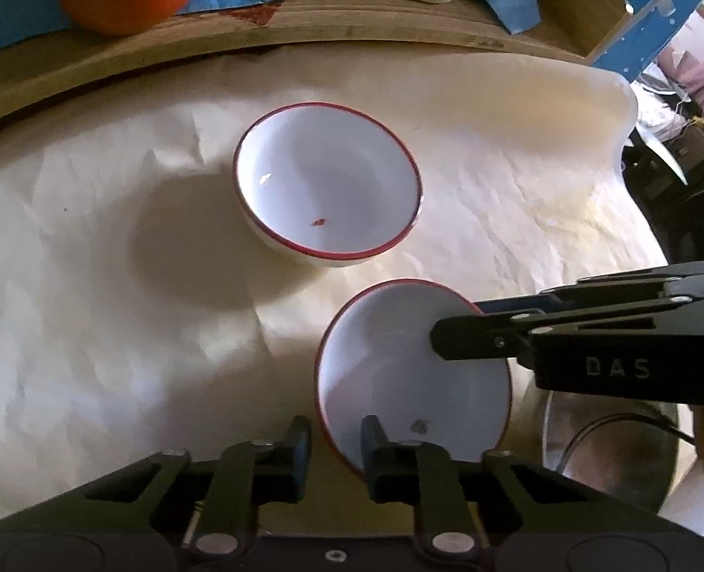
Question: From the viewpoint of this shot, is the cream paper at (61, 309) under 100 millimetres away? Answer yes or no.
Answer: no

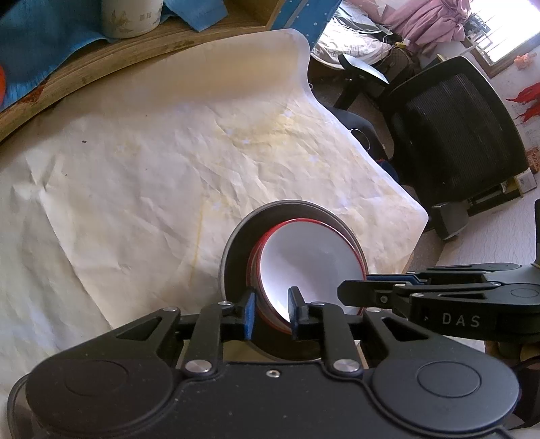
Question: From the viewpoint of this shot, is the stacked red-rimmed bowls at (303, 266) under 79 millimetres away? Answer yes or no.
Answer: no

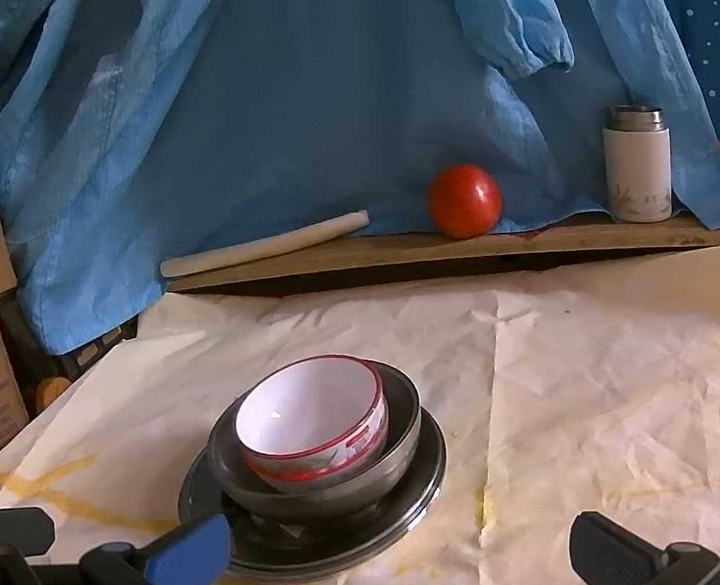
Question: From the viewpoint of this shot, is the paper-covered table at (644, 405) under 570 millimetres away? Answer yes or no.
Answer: yes

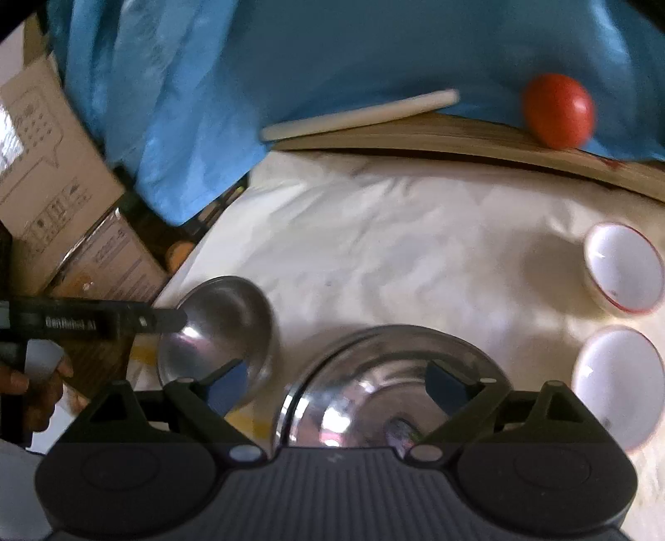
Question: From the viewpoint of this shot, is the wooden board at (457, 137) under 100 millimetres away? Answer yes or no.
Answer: no

